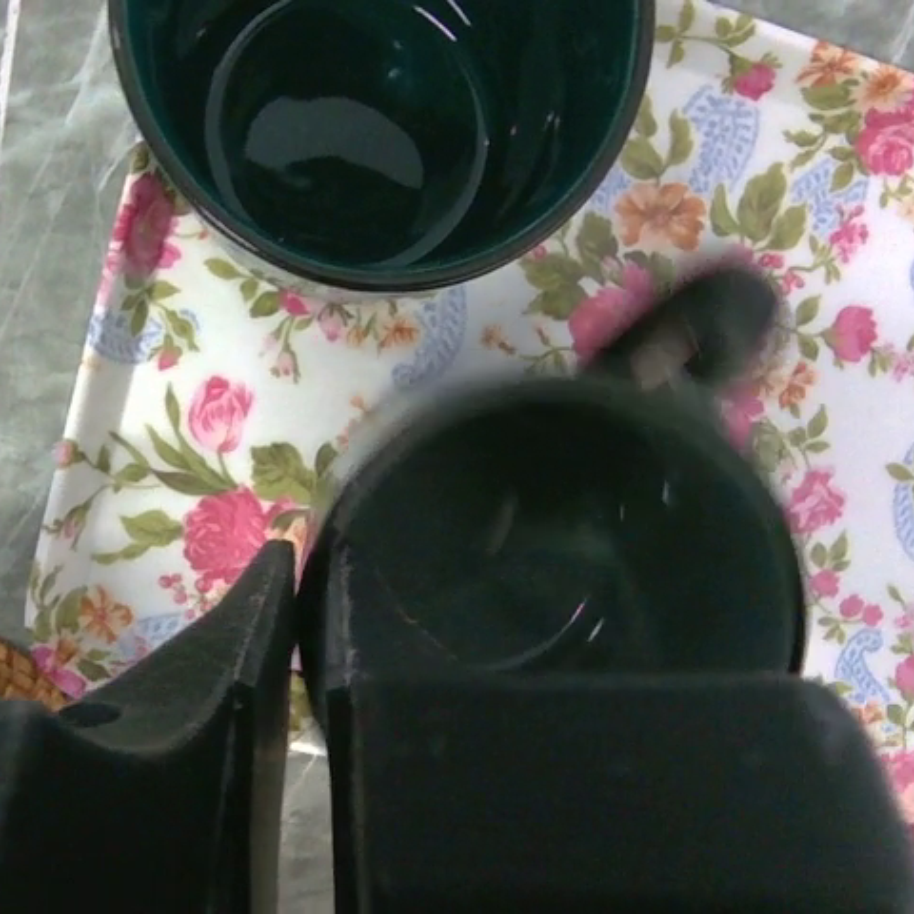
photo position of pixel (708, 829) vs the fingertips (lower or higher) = Lower.
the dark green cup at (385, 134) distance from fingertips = 120 millimeters.
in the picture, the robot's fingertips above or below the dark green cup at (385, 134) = Below.
